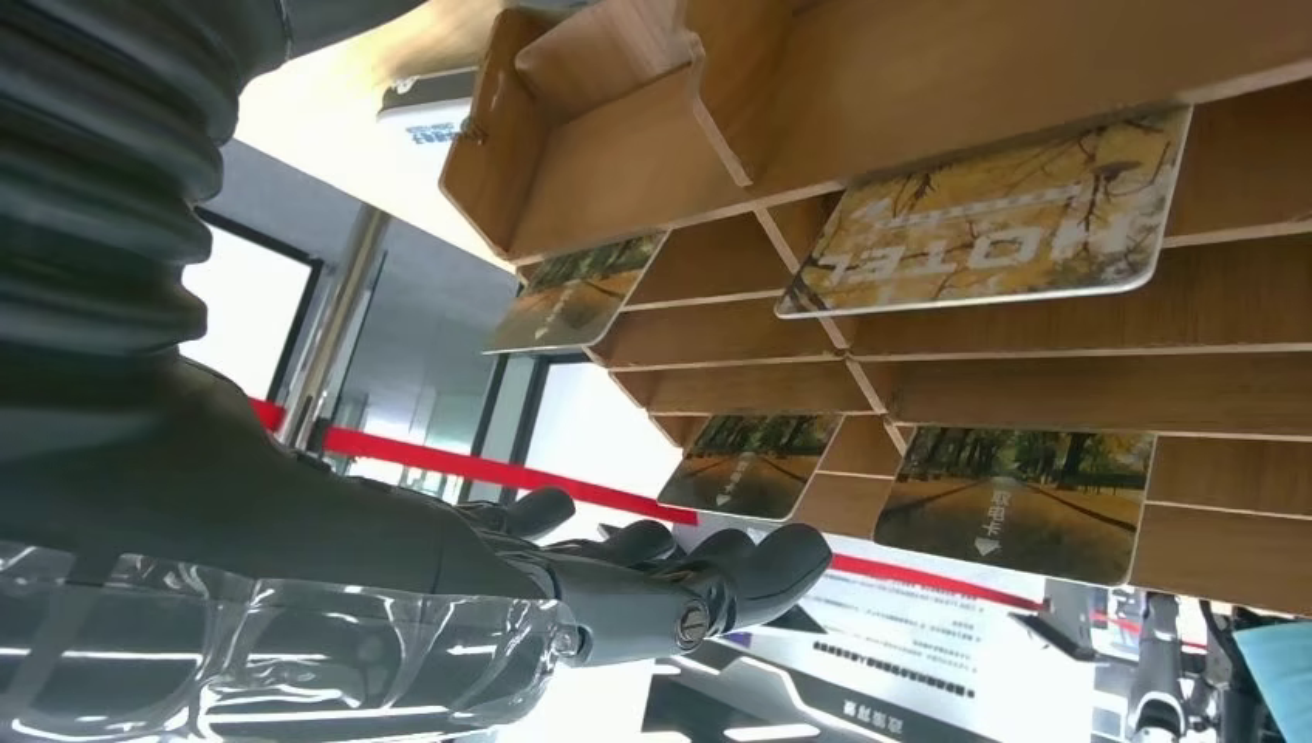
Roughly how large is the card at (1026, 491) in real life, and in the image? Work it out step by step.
Actual size ≈ 5.4 cm
Edges: (898, 468), (1140, 512)
Apparent size = √((1140 − 898)² + (512 − 468)²) = 246 px
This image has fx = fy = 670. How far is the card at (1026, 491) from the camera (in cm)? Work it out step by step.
Distance = focal length × actual size ÷ apparent size = 670 × 5.4 ÷ 246 = 14.7 cm
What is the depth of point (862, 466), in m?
0.214
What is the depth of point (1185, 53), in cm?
9.5
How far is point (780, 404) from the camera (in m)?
0.210
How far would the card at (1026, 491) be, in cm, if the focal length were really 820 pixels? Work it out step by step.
Distance = focal length × actual size ÷ apparent size = 820 × 5.4 ÷ 246 = 18.0 cm
